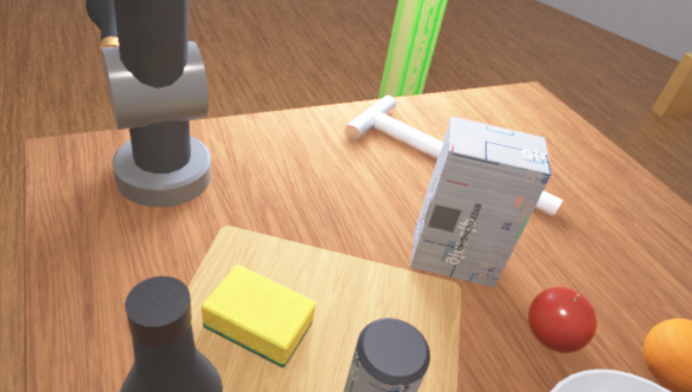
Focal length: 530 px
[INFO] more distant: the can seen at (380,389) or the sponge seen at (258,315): The sponge
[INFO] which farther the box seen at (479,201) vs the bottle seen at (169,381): The box
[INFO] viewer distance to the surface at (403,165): 75 centimetres
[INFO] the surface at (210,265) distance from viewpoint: 57 centimetres
